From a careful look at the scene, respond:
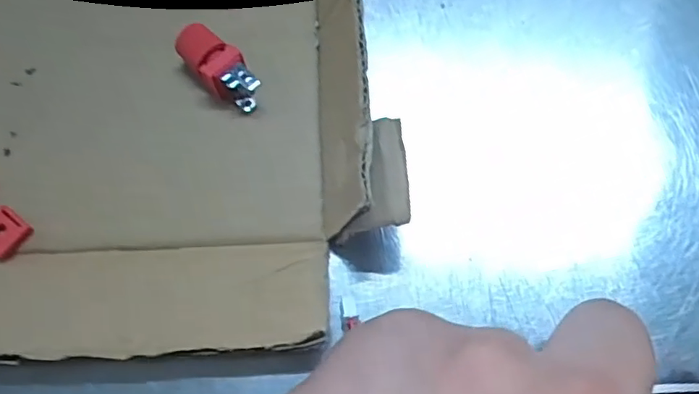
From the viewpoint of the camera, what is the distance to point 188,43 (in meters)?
0.190

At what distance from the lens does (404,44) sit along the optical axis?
0.623 meters

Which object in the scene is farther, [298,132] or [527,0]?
[527,0]

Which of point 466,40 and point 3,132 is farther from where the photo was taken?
point 466,40

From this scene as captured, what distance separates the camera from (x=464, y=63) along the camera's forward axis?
2.088ft

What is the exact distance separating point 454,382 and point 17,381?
16.4cm

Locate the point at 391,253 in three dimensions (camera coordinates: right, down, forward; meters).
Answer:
(0.015, 0.020, 0.194)

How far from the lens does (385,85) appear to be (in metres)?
0.621

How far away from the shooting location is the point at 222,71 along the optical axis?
0.611 ft

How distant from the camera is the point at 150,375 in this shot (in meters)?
0.260

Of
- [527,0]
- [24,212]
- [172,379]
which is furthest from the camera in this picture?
[527,0]

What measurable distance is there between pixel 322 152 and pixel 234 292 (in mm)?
160

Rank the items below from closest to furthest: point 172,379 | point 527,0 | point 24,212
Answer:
point 24,212
point 172,379
point 527,0

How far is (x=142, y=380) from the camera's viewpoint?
255mm

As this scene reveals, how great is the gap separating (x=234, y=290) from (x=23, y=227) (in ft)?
0.509

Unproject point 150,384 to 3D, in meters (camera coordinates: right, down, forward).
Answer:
(-0.091, 0.086, 0.257)

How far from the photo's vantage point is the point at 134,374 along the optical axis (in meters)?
0.253

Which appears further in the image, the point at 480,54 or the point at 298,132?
the point at 480,54

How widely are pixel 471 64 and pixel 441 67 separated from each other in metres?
0.034

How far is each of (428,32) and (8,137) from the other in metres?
0.504

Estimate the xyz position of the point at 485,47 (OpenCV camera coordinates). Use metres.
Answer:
(0.153, -0.168, 0.633)

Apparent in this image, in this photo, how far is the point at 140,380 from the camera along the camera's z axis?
0.254 m
